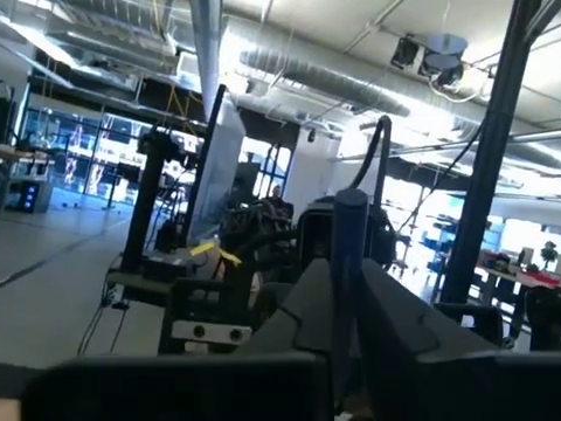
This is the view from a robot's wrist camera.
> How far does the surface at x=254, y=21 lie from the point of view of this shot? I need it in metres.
Maybe 3.824 m.
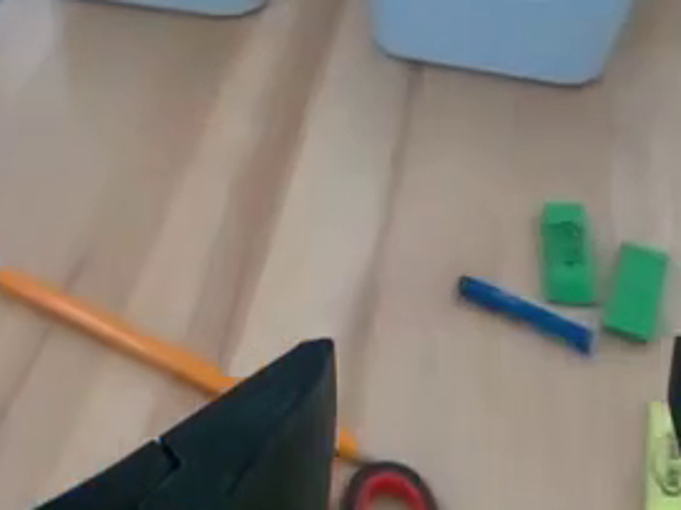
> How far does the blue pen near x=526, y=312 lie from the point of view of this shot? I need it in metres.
Maybe 0.305 m.
